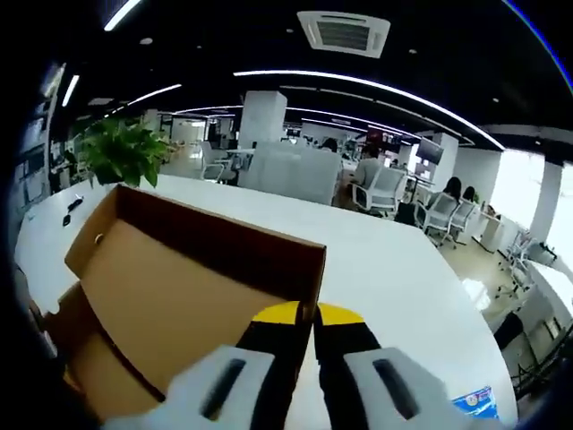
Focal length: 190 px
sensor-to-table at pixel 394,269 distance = 459 mm
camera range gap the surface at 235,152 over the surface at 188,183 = 2356 mm
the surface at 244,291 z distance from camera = 139 mm
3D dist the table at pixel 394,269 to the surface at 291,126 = 5422 mm
